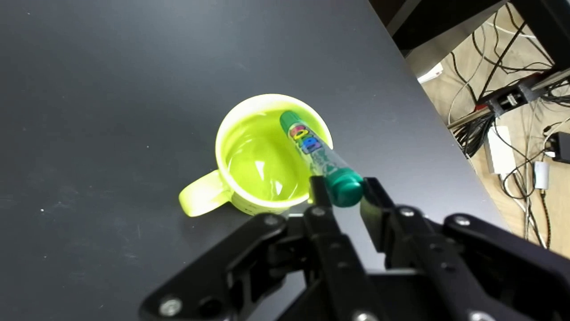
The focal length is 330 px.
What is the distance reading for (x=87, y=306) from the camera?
10.82 inches

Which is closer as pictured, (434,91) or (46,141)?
(46,141)

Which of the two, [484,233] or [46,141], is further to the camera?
[46,141]

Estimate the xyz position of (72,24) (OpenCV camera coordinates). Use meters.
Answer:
(-0.217, -0.139, 0.332)

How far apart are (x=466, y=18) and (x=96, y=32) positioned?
805mm

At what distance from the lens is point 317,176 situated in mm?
167

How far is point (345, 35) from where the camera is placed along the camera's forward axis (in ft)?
1.274

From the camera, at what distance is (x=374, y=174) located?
0.353 metres

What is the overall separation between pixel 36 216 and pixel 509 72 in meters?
1.598

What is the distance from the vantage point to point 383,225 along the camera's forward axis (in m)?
0.136

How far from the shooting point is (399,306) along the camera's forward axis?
83 millimetres

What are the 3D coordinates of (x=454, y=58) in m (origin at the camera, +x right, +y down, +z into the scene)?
(0.683, -0.421, 1.329)

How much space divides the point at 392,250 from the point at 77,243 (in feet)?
0.903

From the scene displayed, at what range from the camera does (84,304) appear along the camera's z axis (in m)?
0.275

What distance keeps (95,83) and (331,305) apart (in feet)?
1.098

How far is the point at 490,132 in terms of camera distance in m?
1.284

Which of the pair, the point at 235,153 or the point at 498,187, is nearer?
the point at 235,153

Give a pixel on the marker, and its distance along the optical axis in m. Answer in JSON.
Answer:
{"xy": [319, 154], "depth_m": 0.193}
